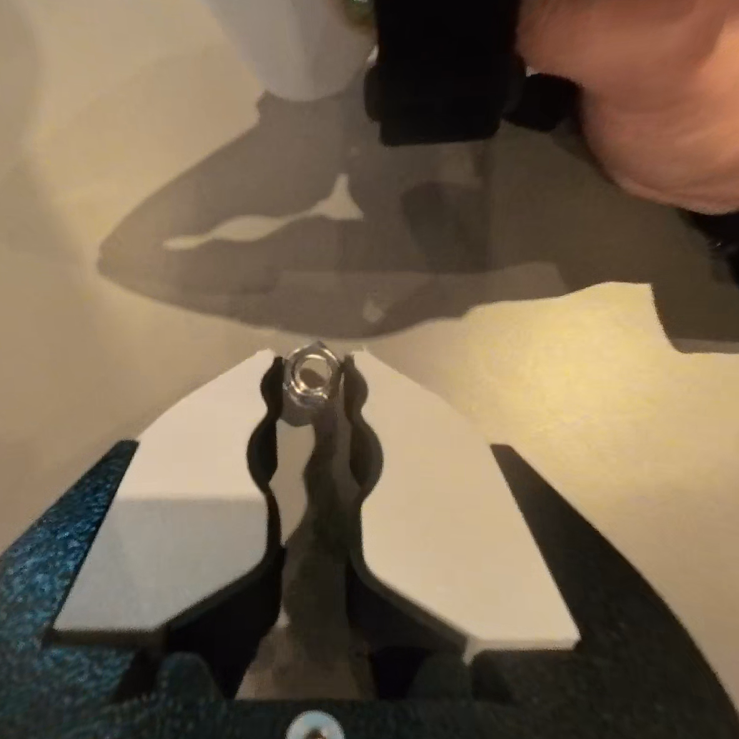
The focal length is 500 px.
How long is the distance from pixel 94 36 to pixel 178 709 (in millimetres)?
240

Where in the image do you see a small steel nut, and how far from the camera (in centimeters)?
(306, 381), 15.6 centimeters

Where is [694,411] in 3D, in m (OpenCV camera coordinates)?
(0.093, 0.013, 0.161)

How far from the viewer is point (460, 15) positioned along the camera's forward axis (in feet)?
0.27

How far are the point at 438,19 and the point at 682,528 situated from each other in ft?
0.47

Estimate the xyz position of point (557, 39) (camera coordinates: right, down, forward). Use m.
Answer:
(0.031, -0.056, 0.094)

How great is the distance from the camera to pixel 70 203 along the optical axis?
0.588 ft

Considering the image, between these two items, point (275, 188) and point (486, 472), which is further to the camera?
point (275, 188)

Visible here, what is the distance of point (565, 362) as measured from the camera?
164mm

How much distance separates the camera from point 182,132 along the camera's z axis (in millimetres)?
185

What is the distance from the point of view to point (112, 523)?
0.07 metres

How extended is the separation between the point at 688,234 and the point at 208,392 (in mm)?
154

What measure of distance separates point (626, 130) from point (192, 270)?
0.13m

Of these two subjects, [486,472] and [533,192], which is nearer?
[486,472]

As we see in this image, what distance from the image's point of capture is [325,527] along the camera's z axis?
154mm

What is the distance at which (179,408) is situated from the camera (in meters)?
0.10

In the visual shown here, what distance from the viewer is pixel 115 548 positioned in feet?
0.23
